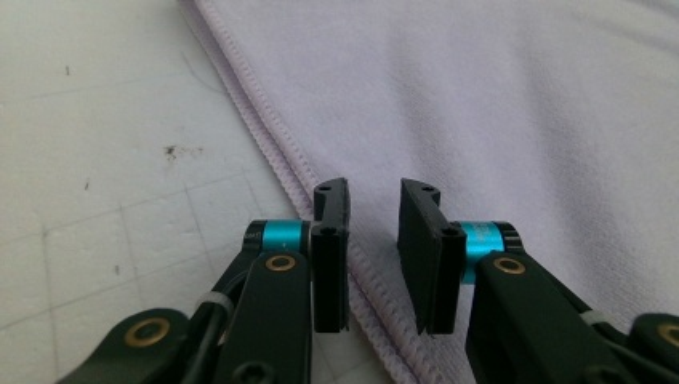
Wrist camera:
The camera is separated from the point at (476, 340) by 71 millimetres.
The hem located at (265, 136) lies at roughly 134 millimetres from the camera.
The point at (494, 130) has a depth from the camera of 161 millimetres.
From the hem located at (265, 136) to the point at (476, 340) it is 99 millimetres.
Checking the point at (569, 261) against the point at (186, 100), the one with less depth is the point at (569, 261).
